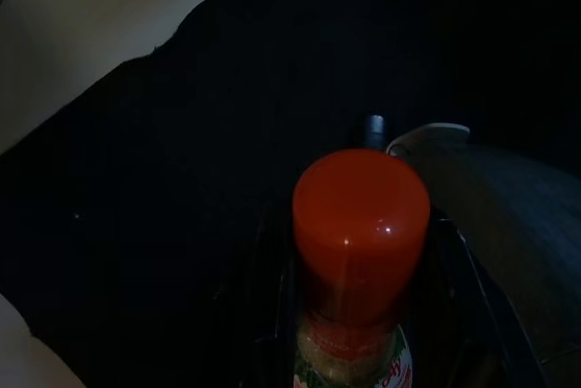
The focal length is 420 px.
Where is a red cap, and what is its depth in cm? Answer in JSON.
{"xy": [362, 205], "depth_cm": 7.5}
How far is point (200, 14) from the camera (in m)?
0.52
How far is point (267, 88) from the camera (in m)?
0.53
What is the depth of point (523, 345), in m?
0.07
